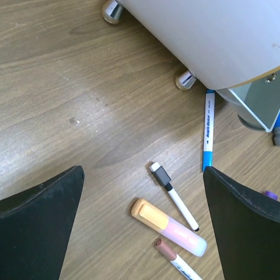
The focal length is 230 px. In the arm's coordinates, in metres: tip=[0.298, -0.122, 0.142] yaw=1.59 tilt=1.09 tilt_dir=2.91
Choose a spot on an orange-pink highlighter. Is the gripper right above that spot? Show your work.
Orange-pink highlighter: pixel (169, 227)
Where the gripper would land: (99, 174)
Gap right in the picture ≈ 0.085 m
Gap up in the picture ≈ -0.064 m
Picture right, in the arm's axes = (cos(yaw), sin(yaw)) = (cos(1.59), sin(1.59)) = (-0.019, 1.000)
Picture up, in the arm's axes = (-sin(yaw), cos(yaw)) = (-1.000, -0.019)
Move = gap right × picture right + gap up × picture up = 0.085 × (-0.019, 1.000) + (-0.064) × (-1.000, -0.019) = (0.062, 0.086) m
Target = tip + move = (0.298, -0.122) + (0.062, 0.086) = (0.360, -0.036) m
Length of the move = √(0.062² + 0.086²) = 0.106 m
Lined up (within 0.02 m)? 0.106 ≥ 0.02, so no
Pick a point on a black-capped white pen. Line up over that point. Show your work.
Black-capped white pen: pixel (173, 195)
Where the gripper would land: (99, 174)
Gap right in the picture ≈ 0.096 m
Gap up in the picture ≈ -0.026 m
Picture right, in the arm's axes = (cos(yaw), sin(yaw)) = (cos(1.59), sin(1.59)) = (-0.019, 1.000)
Picture up, in the arm's axes = (-sin(yaw), cos(yaw)) = (-1.000, -0.019)
Move = gap right × picture right + gap up × picture up = 0.096 × (-0.019, 1.000) + (-0.026) × (-1.000, -0.019) = (0.024, 0.096) m
Target = tip + move = (0.298, -0.122) + (0.024, 0.096) = (0.322, -0.026) m
Length of the move = √(0.024² + 0.096²) = 0.099 m
Lined up before the move (within 0.02 m)? 0.099 ≥ 0.02, so no
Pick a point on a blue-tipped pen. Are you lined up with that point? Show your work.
Blue-tipped pen: pixel (208, 136)
Where the gripper would land: (99, 174)
Gap right in the picture ≈ 0.153 m
Gap up in the picture ≈ 0.055 m
Picture right, in the arm's axes = (cos(yaw), sin(yaw)) = (cos(1.59), sin(1.59)) = (-0.019, 1.000)
Picture up, in the arm's axes = (-sin(yaw), cos(yaw)) = (-1.000, -0.019)
Move = gap right × picture right + gap up × picture up = 0.153 × (-0.019, 1.000) + 0.055 × (-1.000, -0.019) = (-0.058, 0.152) m
Target = tip + move = (0.298, -0.122) + (-0.058, 0.152) = (0.240, 0.030) m
Length of the move = √((-0.058)² + 0.152²) = 0.163 m
Lined up (within 0.02 m)? 0.163 ≥ 0.02, so no
